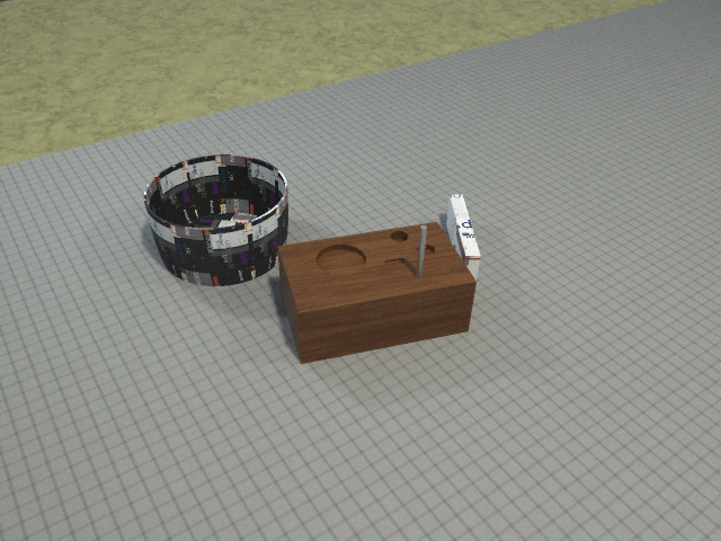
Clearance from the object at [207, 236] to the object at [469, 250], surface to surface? around 7 inches
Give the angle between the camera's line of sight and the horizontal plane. around 39 degrees
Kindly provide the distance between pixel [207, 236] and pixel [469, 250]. around 10 inches
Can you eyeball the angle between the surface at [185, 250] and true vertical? around 2 degrees
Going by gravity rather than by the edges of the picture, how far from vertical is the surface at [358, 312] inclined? around 0 degrees
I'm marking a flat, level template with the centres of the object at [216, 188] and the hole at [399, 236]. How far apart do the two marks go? around 8 inches
